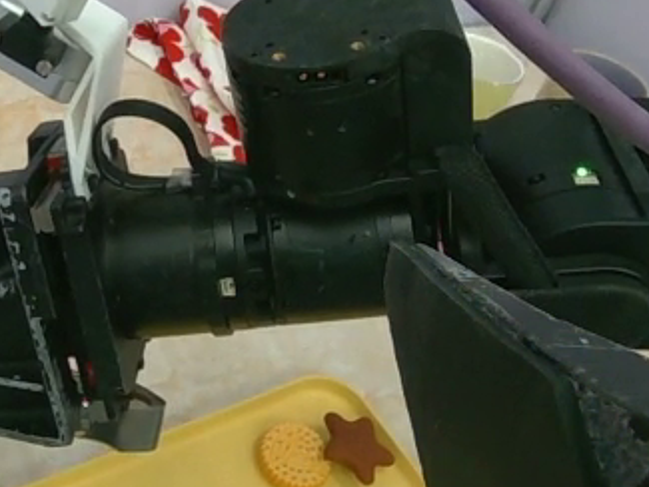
how far away is the point at (628, 32) from the camera in this shot
(1) 0.68 m (2) 1.10 m
-> (2) 1.10 m
how far away is the point at (336, 350) from the camera in this shot
(1) 1.28 m (2) 0.37 m (3) 0.68 m
-> (3) 0.68 m
how far away is the point at (476, 372) from the camera in this shot
(1) 0.24 m (2) 0.12 m
-> (2) 0.12 m
how far away is the point at (24, 456) from the camera in this shot
(1) 0.29 m (2) 0.54 m
-> (2) 0.54 m
how far away is the point at (576, 408) from the camera in this shot
(1) 0.10 m (2) 0.14 m
-> (1) 0.10 m
how far away is the point at (366, 232) from the camera in this shot
(1) 0.19 m (2) 0.29 m
-> (2) 0.29 m
The point at (116, 372) — depth?
(1) 0.07 m (2) 0.15 m (3) 0.30 m (4) 0.04 m
-> (3) 0.30 m
Determine the distance from the point at (576, 408) to the point at (24, 456).
(1) 2.12 m (2) 0.51 m (3) 1.04 m
-> (2) 0.51 m
